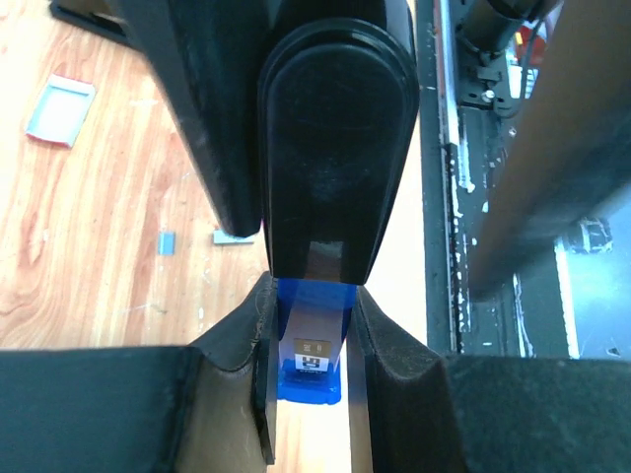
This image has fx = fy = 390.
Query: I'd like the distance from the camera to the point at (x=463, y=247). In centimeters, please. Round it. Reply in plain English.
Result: Depth: 40 centimetres.
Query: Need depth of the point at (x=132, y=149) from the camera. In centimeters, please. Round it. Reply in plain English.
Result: I'd say 37 centimetres.
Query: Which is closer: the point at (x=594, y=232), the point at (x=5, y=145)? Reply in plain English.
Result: The point at (x=5, y=145) is in front.
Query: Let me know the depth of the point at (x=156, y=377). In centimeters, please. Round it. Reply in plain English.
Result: It's about 3 centimetres away.
